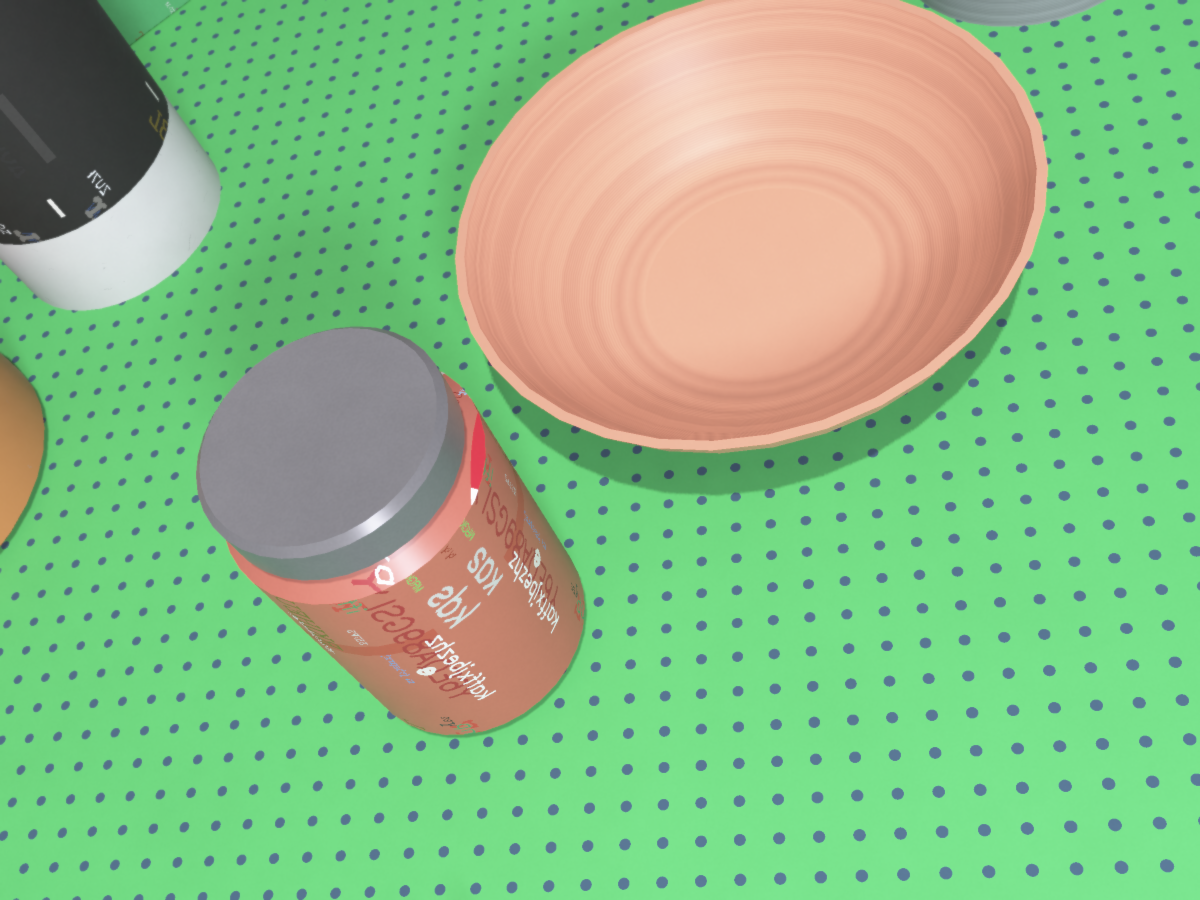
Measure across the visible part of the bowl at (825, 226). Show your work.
Physical size ~ 17.7 cm
Endpoints: (459, 226), (1039, 226)
Size in the image = 1039 - 459 = 580 px
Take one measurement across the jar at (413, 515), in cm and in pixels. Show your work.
Physical size ~ 6.6 cm
Endpoints: (302, 627), (493, 436)
Size in the image = sqrt((493 - 302)**2 + (627 - 436)**2) = 270 px
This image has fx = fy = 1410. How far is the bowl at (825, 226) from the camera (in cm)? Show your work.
Depth = focal length * physical size / size in the image = 1410 * 17.7 / 580 = 43.0 cm
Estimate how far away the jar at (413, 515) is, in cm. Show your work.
Depth = focal length * physical size / size in the image = 1410 * 6.6 / 270 = 34.5 cm
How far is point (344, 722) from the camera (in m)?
0.417
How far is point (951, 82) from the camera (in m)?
0.441
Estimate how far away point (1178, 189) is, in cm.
43.6
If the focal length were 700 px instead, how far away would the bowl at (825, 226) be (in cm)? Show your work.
Depth = focal length * physical size / size in the image = 700 * 17.7 / 580 = 21.4 cm
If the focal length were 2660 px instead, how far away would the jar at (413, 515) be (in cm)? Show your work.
Depth = focal length * physical size / size in the image = 2660 * 6.6 / 270 = 65.0 cm
